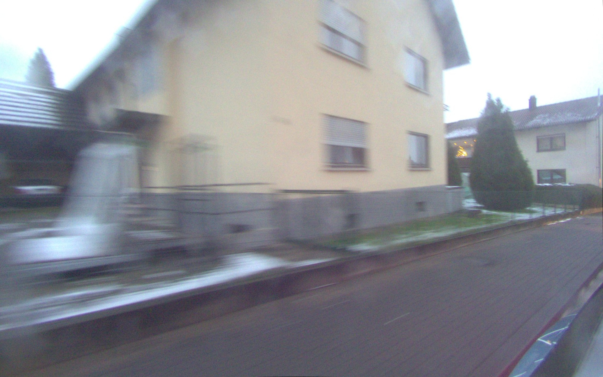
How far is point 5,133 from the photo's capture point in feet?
47.4

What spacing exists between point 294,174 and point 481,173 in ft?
42.1

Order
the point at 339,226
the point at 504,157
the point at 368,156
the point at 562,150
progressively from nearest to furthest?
1. the point at 339,226
2. the point at 368,156
3. the point at 504,157
4. the point at 562,150

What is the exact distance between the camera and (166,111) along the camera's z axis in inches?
350

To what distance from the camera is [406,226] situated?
8278mm

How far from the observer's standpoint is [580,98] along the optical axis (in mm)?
28444

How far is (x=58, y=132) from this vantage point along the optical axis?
1587cm

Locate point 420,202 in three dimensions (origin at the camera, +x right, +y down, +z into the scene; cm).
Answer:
(468, 63, 1183)

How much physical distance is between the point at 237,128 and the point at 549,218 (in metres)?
12.4

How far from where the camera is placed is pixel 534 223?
10.7m

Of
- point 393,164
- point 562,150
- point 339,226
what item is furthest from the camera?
point 562,150

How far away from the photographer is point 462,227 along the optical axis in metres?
7.96

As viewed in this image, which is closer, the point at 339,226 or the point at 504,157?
the point at 339,226

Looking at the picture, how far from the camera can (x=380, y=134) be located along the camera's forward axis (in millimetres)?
9372

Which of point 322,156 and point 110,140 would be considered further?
point 110,140

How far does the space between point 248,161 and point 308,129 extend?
5.02ft

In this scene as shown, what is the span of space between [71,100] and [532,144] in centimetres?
3382

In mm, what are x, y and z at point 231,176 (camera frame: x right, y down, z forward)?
(-1550, -189, 7359)

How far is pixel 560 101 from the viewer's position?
2981 cm

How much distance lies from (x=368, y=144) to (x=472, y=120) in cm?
3251

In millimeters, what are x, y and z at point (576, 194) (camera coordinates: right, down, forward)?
(15990, 549, 17842)

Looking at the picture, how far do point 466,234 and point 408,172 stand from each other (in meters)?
3.82

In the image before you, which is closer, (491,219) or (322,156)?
(322,156)
